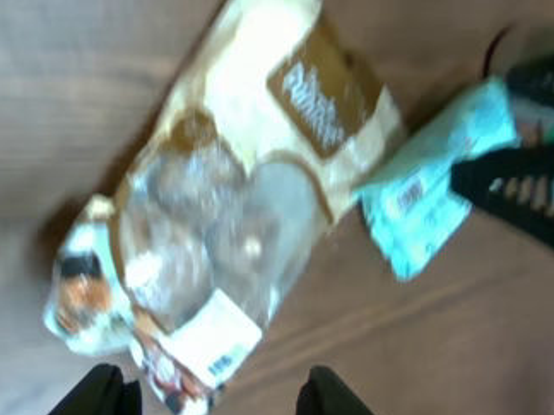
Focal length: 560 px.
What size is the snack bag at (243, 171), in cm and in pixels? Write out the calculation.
Physical span ~ 19.4 cm
Opposite edges: (124, 347), (334, 39)
Span in the image = sqrt((334 - 124)**2 + (347 - 39)**2) = 373 px
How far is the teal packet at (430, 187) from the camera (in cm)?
35.5
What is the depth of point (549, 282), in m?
0.47
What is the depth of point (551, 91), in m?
0.27
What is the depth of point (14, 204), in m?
0.26
